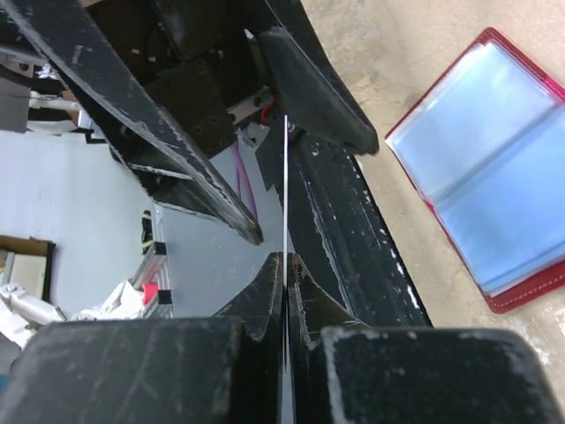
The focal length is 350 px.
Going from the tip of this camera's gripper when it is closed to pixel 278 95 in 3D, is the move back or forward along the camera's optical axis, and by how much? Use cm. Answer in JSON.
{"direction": "forward", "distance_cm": 3.5}

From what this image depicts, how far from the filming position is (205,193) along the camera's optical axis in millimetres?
152

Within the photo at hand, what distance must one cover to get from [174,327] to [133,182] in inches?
118.58

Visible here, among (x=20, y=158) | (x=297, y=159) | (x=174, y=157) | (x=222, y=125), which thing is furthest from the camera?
(x=20, y=158)

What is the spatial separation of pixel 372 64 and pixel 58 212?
8.739 ft

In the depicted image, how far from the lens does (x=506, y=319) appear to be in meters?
0.210

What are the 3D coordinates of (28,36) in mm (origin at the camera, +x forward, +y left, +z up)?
(123, 93, 65)

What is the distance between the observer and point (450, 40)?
0.253m

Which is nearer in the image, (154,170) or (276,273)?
(276,273)

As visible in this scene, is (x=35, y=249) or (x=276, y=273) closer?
(x=276, y=273)

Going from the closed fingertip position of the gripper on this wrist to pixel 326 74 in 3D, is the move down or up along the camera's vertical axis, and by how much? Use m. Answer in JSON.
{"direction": "up", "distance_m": 0.079}

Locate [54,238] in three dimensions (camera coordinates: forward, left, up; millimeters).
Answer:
(2288, 1567, -137)

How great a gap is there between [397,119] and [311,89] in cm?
15.5

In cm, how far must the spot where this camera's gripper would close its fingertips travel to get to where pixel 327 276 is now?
18.7

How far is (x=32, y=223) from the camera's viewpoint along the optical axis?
2271 mm

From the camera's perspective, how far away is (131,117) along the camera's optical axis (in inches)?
5.04

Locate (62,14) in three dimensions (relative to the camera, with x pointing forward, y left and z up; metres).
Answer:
(0.121, 0.080, 0.072)

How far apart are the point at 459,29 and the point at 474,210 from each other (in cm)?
13.4

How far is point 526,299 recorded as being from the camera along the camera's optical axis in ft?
0.646

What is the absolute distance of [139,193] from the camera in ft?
9.008

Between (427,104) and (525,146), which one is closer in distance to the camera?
(525,146)

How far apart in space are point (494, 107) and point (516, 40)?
4.6 centimetres

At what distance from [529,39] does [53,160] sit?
3.037 meters

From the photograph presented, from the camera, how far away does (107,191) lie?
2.620 metres

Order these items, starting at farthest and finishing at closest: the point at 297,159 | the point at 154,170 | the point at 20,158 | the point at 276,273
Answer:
the point at 20,158, the point at 297,159, the point at 154,170, the point at 276,273

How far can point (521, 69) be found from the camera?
0.666 feet

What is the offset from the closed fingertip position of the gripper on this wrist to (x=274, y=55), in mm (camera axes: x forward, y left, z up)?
(13, 5, 94)
